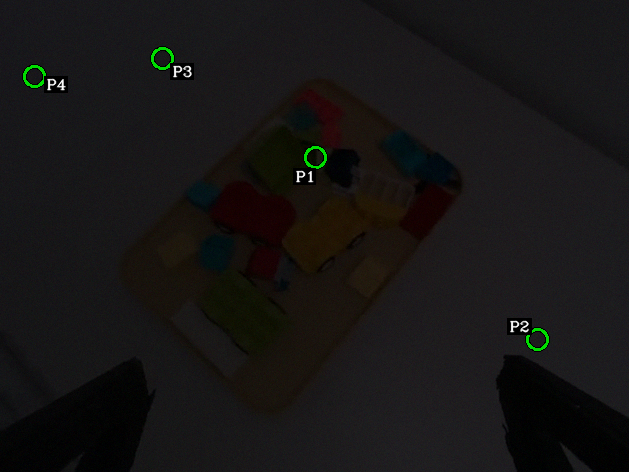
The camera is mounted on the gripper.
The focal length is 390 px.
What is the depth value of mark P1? 19.5in
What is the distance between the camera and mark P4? 15.4in
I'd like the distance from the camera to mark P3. 19.5in
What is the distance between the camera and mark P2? 17.0in
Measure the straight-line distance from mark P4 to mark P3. 6.0in
